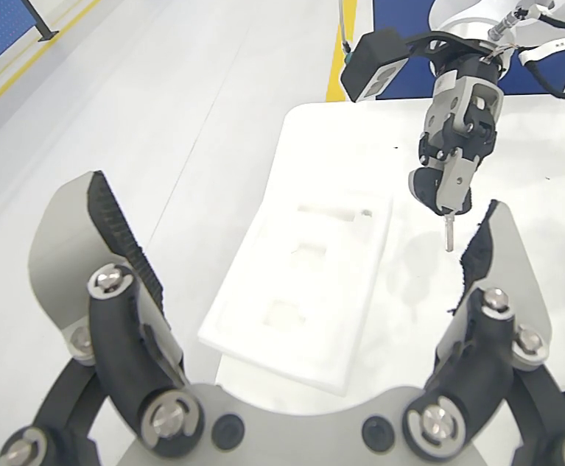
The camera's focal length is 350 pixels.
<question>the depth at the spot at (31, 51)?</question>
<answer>The camera sees the spot at (31, 51) at a depth of 109.2 inches.</answer>
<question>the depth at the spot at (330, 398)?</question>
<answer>The camera sees the spot at (330, 398) at a depth of 17.7 inches.</answer>
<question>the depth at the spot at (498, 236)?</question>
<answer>The camera sees the spot at (498, 236) at a depth of 3.9 inches.</answer>
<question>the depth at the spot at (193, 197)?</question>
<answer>The camera sees the spot at (193, 197) at a depth of 59.1 inches.</answer>
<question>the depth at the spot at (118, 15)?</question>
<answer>The camera sees the spot at (118, 15) at a depth of 110.2 inches.</answer>
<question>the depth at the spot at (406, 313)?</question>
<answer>The camera sees the spot at (406, 313) at a depth of 18.9 inches.</answer>
